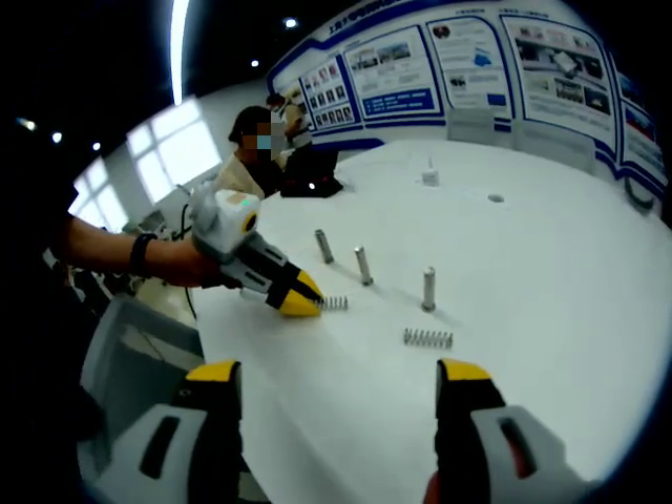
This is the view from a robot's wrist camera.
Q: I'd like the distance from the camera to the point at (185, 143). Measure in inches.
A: Roughly 117.2 in from the viewpoint.
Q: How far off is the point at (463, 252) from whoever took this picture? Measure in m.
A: Looks like 0.287 m.
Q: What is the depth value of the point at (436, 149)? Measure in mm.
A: 771 mm, roughly.
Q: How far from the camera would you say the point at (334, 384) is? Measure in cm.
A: Depth: 19.4 cm.
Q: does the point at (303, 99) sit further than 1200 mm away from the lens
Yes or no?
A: Yes
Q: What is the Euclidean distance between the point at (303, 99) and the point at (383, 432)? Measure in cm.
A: About 410.3 cm, straight-line.
